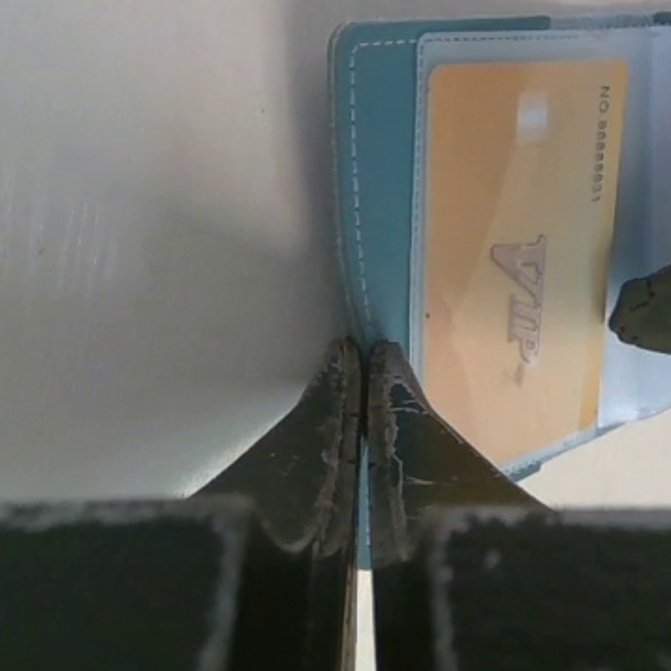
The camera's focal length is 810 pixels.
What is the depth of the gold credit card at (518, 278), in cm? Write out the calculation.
Actual span ≈ 8.4 cm
Edges: (510, 458), (528, 62)
Span in pixels = √((528 - 510)² + (458 - 62)²) = 396 px
Distance from the camera = focal length × actual span / span in pixels = 810 × 8.4 / 396 = 17.2 cm
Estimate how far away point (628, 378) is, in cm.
19.8
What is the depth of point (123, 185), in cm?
12.1
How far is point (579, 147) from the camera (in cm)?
17.0
